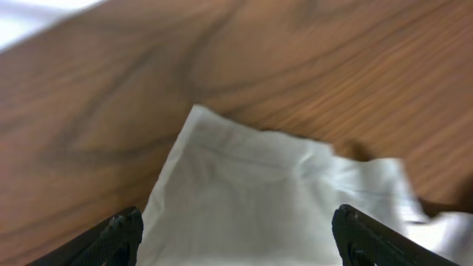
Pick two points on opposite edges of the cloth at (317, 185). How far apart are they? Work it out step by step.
Real size ~ 14.6 cm
Edges: (155, 185), (408, 185)
Apparent size = 408 - 155 = 253 px
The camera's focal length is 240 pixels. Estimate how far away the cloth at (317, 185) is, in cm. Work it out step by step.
Distance = focal length * real size / apparent size = 240 * 14.6 / 253 = 13.8 cm
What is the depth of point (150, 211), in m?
0.14
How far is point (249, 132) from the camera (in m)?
0.15
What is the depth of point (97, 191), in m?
0.14
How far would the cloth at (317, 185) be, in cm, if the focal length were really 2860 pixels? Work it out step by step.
Distance = focal length * real size / apparent size = 2860 * 14.6 / 253 = 165.0 cm
